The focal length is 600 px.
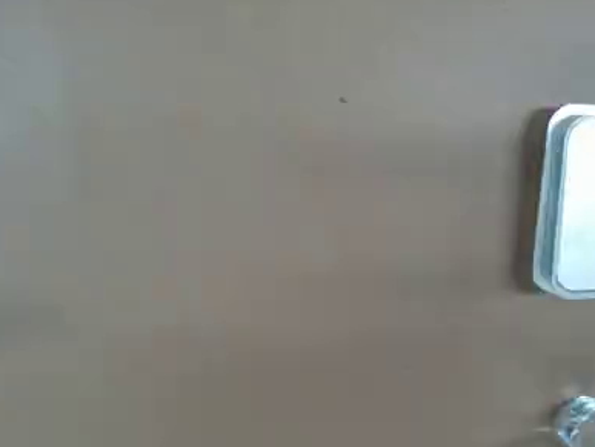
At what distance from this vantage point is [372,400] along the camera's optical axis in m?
0.479

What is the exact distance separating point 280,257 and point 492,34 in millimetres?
228

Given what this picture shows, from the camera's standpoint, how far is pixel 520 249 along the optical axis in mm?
475

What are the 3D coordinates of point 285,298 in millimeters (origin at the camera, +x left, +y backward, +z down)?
(9, -455, 58)

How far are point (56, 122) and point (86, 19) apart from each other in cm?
6.9

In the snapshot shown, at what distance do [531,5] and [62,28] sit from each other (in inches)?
12.86

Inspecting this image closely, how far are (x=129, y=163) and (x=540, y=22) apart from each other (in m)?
0.317

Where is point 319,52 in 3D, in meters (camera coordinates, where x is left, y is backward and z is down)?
(-0.016, -0.430, -0.118)

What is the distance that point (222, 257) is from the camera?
44.4 cm

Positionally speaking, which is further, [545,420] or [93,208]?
[545,420]

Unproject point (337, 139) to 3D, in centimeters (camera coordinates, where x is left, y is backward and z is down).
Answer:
(-3.0, -44.1, -6.1)

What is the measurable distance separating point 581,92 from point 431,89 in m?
0.125

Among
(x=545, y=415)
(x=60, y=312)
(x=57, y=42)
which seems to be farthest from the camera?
(x=545, y=415)

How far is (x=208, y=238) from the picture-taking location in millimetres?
440

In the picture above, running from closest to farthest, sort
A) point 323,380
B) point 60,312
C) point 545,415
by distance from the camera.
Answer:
point 60,312, point 323,380, point 545,415

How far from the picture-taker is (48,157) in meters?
0.418

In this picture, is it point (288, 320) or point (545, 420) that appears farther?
point (545, 420)

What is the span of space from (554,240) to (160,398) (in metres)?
0.327

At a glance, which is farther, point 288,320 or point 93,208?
point 288,320

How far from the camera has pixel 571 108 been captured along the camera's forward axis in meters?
0.448

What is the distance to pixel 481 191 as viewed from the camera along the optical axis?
463 millimetres

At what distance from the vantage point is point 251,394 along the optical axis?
464 millimetres

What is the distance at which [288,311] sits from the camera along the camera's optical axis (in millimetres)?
457
